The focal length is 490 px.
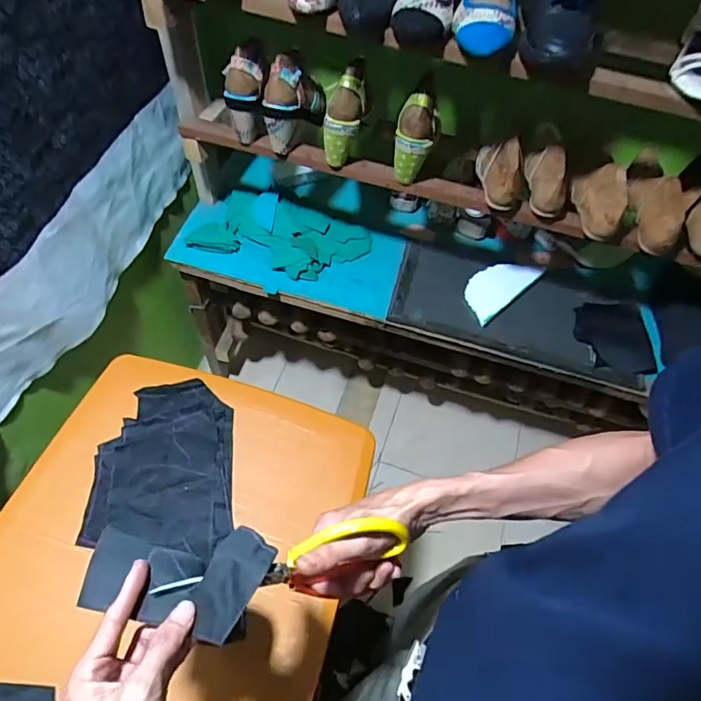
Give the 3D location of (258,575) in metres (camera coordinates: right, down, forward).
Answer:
(-0.076, 0.186, 0.397)

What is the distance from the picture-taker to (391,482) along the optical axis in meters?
1.516

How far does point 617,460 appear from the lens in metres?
0.443

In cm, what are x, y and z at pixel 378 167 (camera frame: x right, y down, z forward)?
(5.2, -34.4, 92.8)

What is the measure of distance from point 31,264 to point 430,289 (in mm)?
782

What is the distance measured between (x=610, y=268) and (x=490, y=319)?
0.384 m

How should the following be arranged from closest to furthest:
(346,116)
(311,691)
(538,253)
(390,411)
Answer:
(311,691) < (346,116) < (538,253) < (390,411)

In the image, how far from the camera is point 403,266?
1.166 m

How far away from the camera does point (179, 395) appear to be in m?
0.796

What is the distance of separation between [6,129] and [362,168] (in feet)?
1.854

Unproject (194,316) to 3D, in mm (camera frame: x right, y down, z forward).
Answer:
(-432, -91, 1335)

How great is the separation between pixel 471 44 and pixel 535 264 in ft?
2.005

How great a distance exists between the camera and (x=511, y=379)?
4.061ft

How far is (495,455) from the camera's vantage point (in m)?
1.592

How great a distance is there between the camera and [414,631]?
25.78 inches

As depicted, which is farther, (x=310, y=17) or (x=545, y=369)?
(x=545, y=369)

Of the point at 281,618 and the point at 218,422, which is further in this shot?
the point at 218,422

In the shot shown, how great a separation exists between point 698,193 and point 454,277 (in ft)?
1.559

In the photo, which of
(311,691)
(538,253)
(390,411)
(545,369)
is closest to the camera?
(311,691)

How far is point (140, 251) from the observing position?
3.573 feet

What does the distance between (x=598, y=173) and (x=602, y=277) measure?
0.358 meters

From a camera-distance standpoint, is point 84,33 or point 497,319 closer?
point 84,33

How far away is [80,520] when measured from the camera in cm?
67.8
